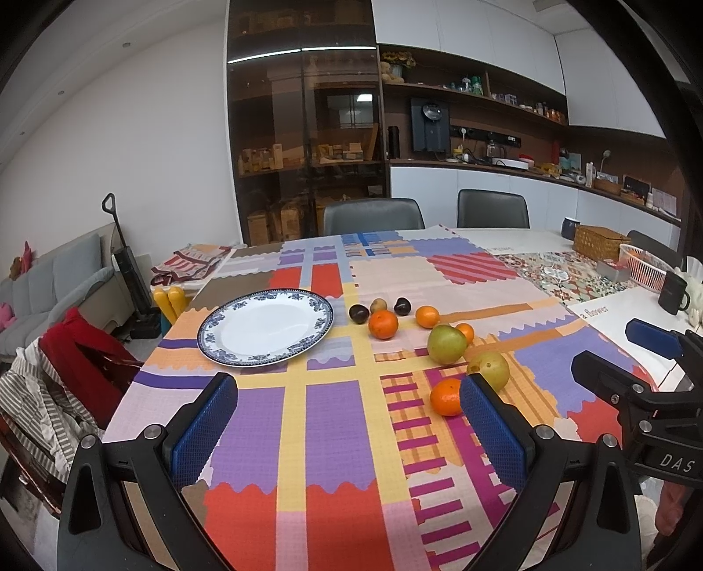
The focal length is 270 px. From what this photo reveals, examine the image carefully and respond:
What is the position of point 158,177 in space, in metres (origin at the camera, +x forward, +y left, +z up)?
(1.422, 1.342, 0.860)

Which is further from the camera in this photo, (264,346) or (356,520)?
(264,346)

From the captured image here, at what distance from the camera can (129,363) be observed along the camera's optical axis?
378 millimetres

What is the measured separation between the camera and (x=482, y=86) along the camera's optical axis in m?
1.233

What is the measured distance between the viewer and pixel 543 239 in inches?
31.87

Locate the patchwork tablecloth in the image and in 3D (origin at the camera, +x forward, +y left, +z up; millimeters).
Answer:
(334, 430), at (243, 14, -130)

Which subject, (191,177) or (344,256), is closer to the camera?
(344,256)

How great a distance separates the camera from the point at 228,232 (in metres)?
1.705

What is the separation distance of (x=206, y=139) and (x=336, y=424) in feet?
6.192

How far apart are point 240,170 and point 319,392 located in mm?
1416

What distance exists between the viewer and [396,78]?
3.929 ft

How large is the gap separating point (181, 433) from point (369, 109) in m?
1.661

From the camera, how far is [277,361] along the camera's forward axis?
1.044 ft

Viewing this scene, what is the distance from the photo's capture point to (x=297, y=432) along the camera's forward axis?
0.242m

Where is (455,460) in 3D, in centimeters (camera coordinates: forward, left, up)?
(20.0, -9.7, -14.6)

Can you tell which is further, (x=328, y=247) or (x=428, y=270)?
(x=328, y=247)

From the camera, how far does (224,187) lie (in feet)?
5.127

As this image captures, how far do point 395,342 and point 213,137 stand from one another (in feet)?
5.903
